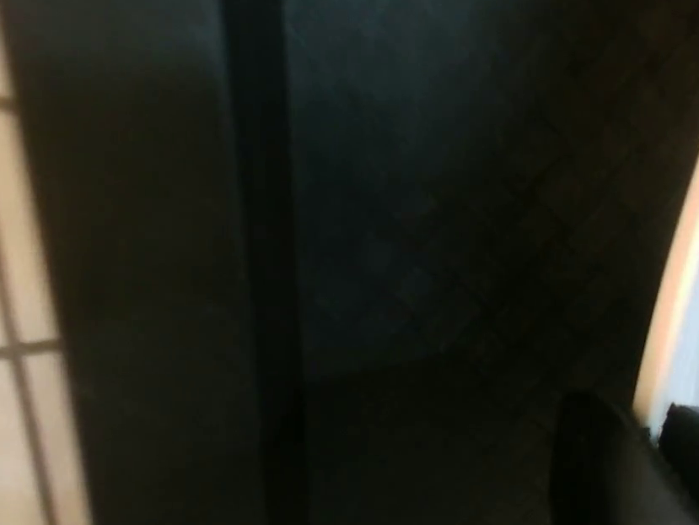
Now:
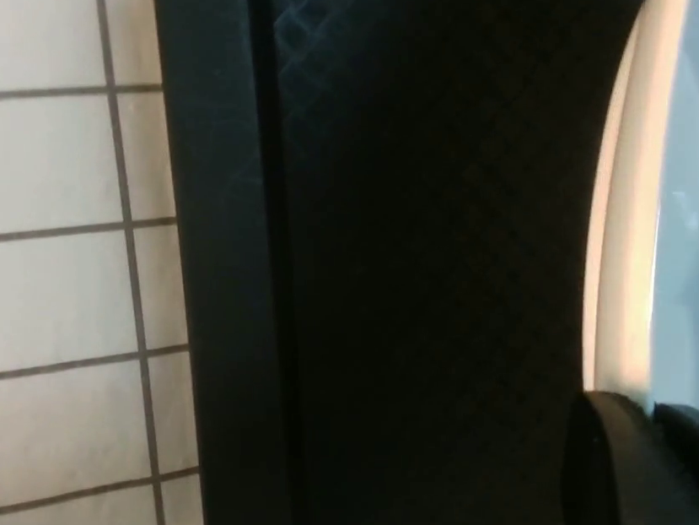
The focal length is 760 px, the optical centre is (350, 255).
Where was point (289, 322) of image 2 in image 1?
[298, 311]
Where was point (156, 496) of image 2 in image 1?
out of view
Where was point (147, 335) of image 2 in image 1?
[24, 325]
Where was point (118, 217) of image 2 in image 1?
out of view
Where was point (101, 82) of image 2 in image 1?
out of view
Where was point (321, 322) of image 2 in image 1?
[359, 307]
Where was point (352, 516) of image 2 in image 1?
out of view
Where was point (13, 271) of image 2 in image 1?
out of view
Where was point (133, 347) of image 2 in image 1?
out of view
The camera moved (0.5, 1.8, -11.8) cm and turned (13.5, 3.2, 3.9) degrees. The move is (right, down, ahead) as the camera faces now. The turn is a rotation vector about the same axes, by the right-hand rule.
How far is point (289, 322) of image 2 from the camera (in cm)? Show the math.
Same point in image 1: (298, 311)
Lens distortion: small
Corrected for the turn = (298, 311) rotated by (-13.5, -3.2, -3.9) degrees = (262, 504)
Disparity in y = 504 - 322 = 182 px
Pixels from centre = 504 - 255 = 249 px
Depth = (focal length * move down - pixels from centre * move ahead) / disparity = (760 * 1.8 - 249 * (-11.8)) / 182 = (1368 - (-2938.2)) / 182 = 4306.2 / 182 = 23.7 cm
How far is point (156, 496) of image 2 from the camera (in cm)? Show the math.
Same point in image 1: out of view, so can't triangulate
Estimated depth: about 23.4 cm
